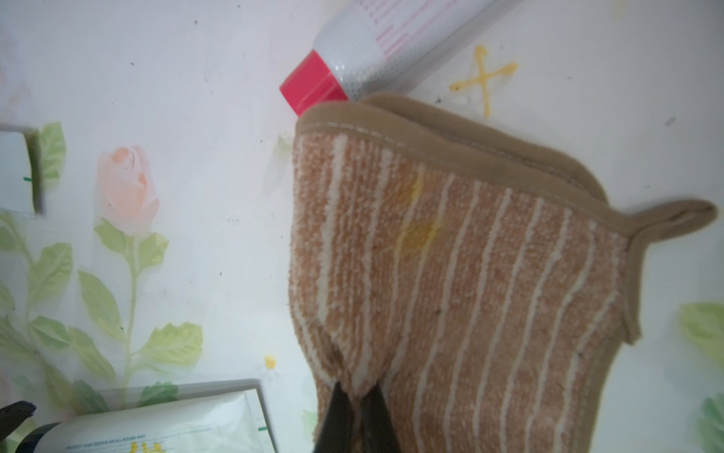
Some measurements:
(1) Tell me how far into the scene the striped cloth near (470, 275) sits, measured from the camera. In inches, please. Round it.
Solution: 4 in
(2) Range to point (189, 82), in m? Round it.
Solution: 0.14 m
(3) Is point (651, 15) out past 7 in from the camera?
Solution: No
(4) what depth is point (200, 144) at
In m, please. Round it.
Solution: 0.14 m
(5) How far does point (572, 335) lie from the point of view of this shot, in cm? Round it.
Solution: 11 cm
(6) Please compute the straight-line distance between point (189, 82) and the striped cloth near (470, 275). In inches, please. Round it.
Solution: 7 in
